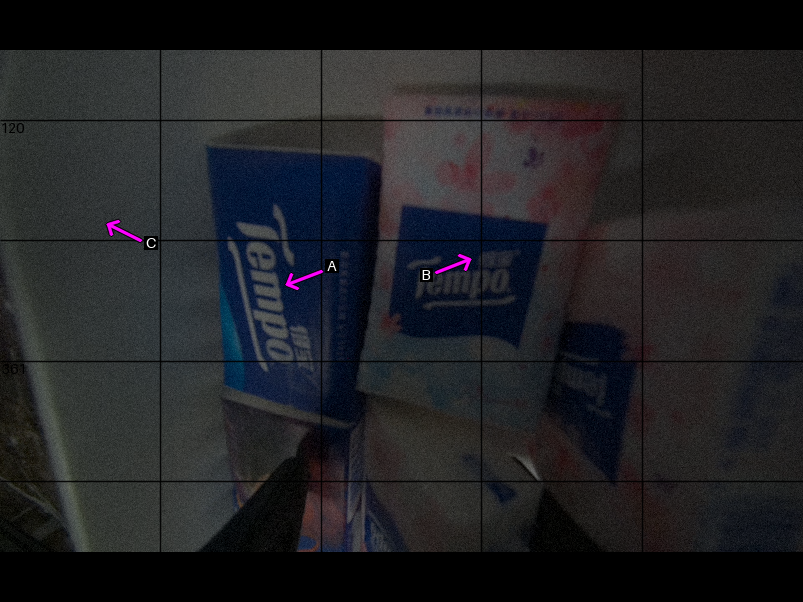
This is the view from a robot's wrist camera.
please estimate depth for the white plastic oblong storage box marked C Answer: about 67 mm
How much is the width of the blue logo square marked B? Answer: about 32 mm
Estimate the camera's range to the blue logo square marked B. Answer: about 65 mm
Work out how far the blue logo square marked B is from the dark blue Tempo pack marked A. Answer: about 46 mm
